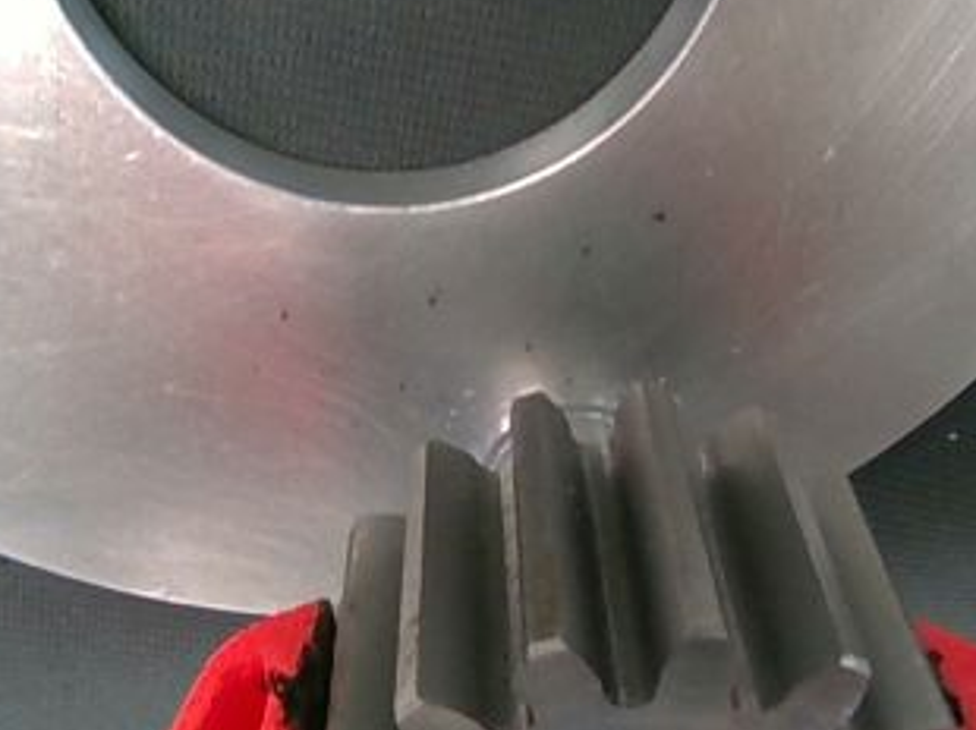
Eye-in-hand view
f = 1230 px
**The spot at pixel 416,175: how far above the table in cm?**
It's 0.0cm up.

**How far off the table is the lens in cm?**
The camera is at 9.5cm.

